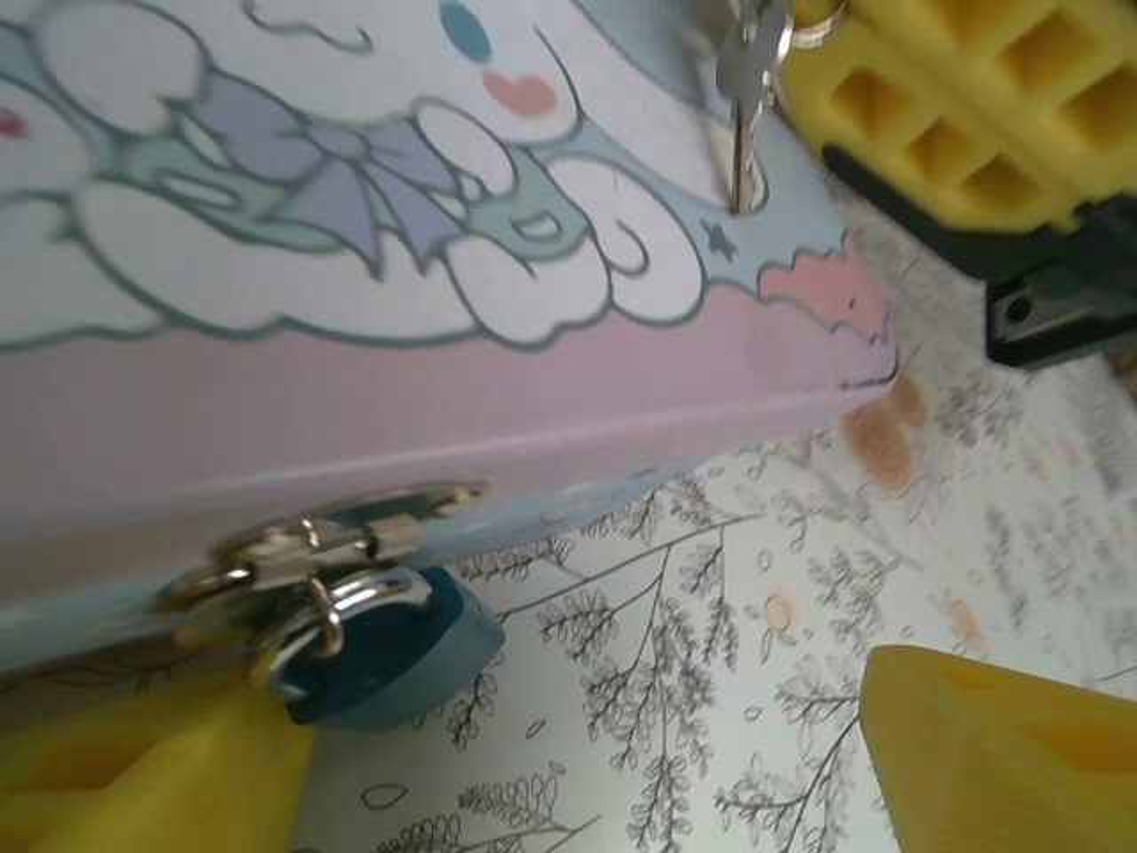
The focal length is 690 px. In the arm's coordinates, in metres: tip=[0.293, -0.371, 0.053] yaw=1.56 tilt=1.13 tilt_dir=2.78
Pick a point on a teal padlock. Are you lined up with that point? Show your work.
Teal padlock: pixel (381, 649)
Going straight down, the gripper lands at: (466, 719)
Offset right in the image ≈ -0.027 m
Offset up in the image ≈ 0.002 m
Image right, in the arm's axes = (cos(yaw), sin(yaw)) = (cos(1.56), sin(1.56)) = (0.011, 1.000)
Image up, in the arm's axes = (-sin(yaw), cos(yaw)) = (-1.000, 0.011)
Move = offset right × image right + offset up × image up = -0.027 × (0.011, 1.000) + 0.002 × (-1.000, 0.011) = (-0.002, -0.027) m
Goal = tip + move = (0.293, -0.371) + (-0.002, -0.027) = (0.291, -0.398) m
Distance to move = √((-0.002)² + (-0.027)²) = 0.027 m
Lined up (within 0.02 m)? 0.027 ≥ 0.02, so no
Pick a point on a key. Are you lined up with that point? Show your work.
Key: pixel (743, 107)
Going straight down, the gripper lands at: (466, 719)
Offset right in the image ≈ -0.007 m (measured parallel to the ground, though from here the point appears right of the landing spot)
Offset up in the image ≈ 0.065 m
Image right, in the arm's axes = (cos(yaw), sin(yaw)) = (cos(1.56), sin(1.56)) = (0.011, 1.000)
Image up, in the arm's axes = (-sin(yaw), cos(yaw)) = (-1.000, 0.011)
Move = offset right × image right + offset up × image up = -0.007 × (0.011, 1.000) + 0.065 × (-1.000, 0.011) = (-0.065, -0.006) m
Goal = tip + move = (0.293, -0.371) + (-0.065, -0.006) = (0.228, -0.377) m
Distance to move = √((-0.065)² + (-0.006)²) = 0.065 m
Lined up (within 0.02 m)? 0.065 ≥ 0.02, so no
